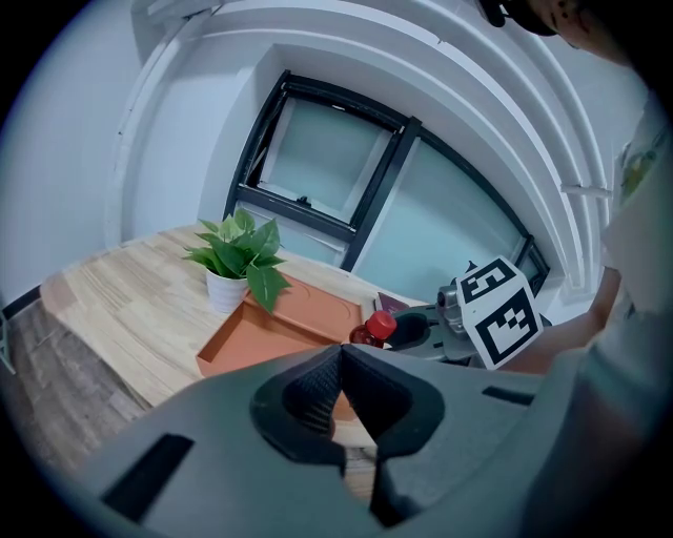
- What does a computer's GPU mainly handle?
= Graphics and parallel computation
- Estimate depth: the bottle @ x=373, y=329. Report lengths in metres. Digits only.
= 0.169
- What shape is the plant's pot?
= Round, roughly cylindrical
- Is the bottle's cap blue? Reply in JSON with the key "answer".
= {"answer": "no"}
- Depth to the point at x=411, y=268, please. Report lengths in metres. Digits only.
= 1.219
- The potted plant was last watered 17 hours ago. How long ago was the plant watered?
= The plant was last watered 17 hours ago.
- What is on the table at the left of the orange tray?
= It is a green leafy plant in a white pot.
